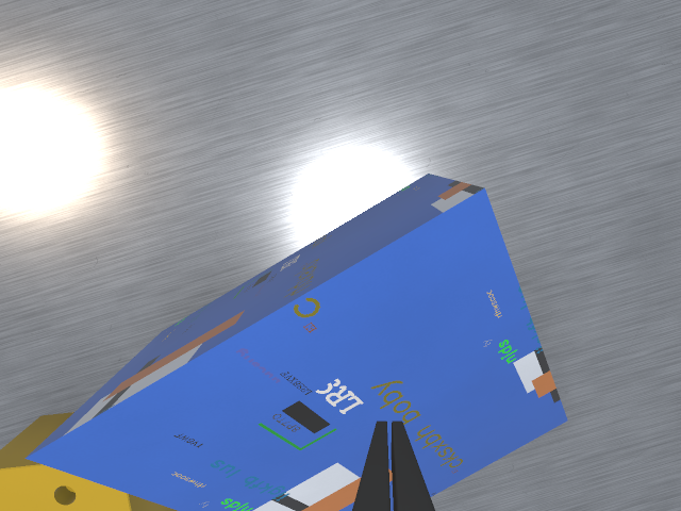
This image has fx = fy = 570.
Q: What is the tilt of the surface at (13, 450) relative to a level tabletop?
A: roughly 90 deg
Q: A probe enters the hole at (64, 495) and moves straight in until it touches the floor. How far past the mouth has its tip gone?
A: roughly 0.010 meters
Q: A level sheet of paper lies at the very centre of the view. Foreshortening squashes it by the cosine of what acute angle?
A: roughly 10 deg
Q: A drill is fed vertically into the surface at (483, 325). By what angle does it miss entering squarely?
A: roughly 39 deg
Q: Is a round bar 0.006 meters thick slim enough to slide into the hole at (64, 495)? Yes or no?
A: yes
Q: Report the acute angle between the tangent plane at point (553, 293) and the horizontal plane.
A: roughly 0 deg
